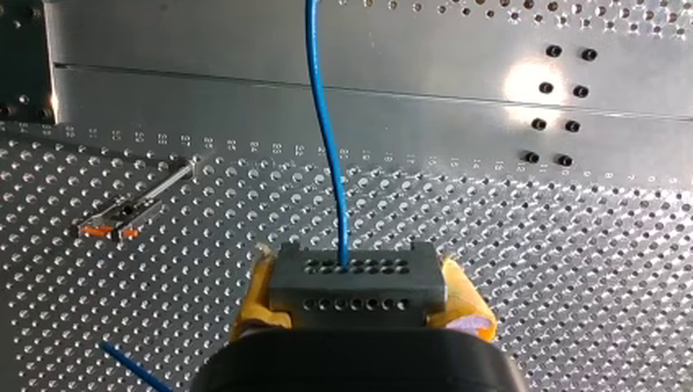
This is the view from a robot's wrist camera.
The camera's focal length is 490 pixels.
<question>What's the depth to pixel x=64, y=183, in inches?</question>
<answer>About 17.5 in.</answer>
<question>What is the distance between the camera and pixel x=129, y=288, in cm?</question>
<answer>Pixel x=129, y=288 sits about 47.8 cm away.</answer>
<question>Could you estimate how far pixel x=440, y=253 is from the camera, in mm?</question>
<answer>Estimated at 471 mm.</answer>
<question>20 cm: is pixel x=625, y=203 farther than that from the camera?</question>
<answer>Yep.</answer>
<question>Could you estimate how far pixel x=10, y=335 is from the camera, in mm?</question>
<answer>The camera is 493 mm from pixel x=10, y=335.</answer>
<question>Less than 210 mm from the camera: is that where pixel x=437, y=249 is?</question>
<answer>Nope.</answer>
